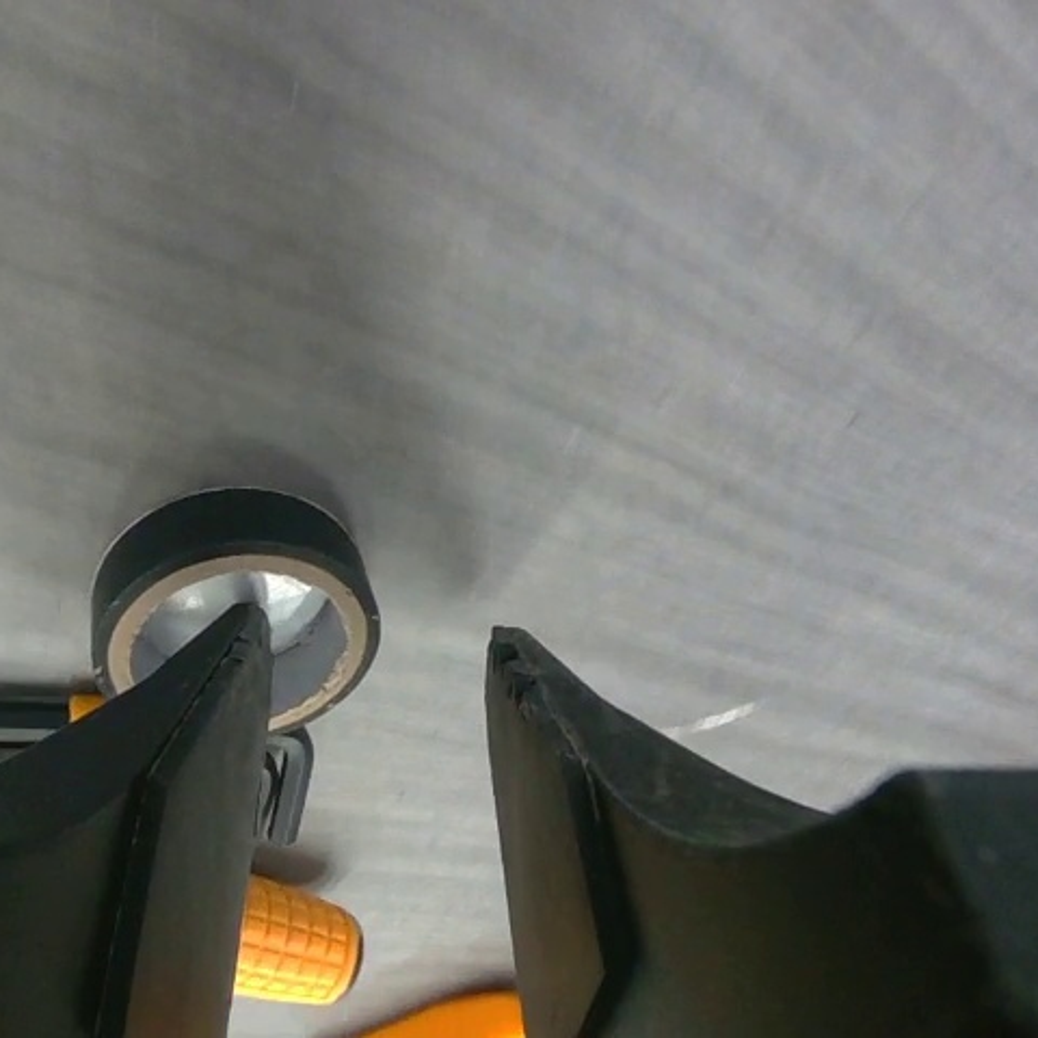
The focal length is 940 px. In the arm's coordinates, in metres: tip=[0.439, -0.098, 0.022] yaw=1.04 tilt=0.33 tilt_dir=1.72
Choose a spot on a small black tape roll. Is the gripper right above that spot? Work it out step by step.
Small black tape roll: pixel (219, 530)
Where the gripper would land: (369, 636)
Gap right in the picture ≈ -0.022 m
Gap up in the picture ≈ 0.027 m
Picture right, in the arm's axes = (cos(yaw), sin(yaw)) = (cos(1.04), sin(1.04)) = (0.506, 0.862)
Picture up, in the arm's axes = (-sin(yaw), cos(yaw)) = (-0.862, 0.506)
Move = gap right × picture right + gap up × picture up = -0.022 × (0.506, 0.862) + 0.027 × (-0.862, 0.506) = (-0.034, -0.005) m
New position = tip + move = (0.439, -0.098) + (-0.034, -0.005) = (0.405, -0.103) m
Length of the move = √((-0.034)² + (-0.005)²) = 0.034 m
Lined up (within 0.02 m)? 0.034 ≥ 0.02, so no
